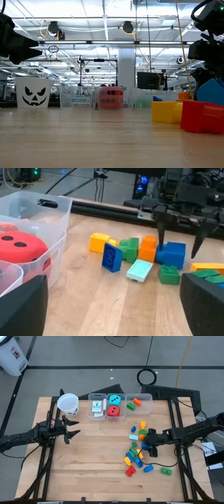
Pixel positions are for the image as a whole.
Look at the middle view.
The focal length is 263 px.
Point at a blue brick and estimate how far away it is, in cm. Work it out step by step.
Pixel: (171, 253)
Endpoints: (157, 252), (185, 256)
Span in the image = √((185 − 157)² + (256 − 252)²) = 28 px
Actual span ≈ 5.4 cm
Distance from the camera = focal length × actual span / span in the image = 263 × 5.4 / 28 = 50.7 cm
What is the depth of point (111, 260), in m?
0.483
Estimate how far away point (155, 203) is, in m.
0.537
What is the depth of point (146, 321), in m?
0.362
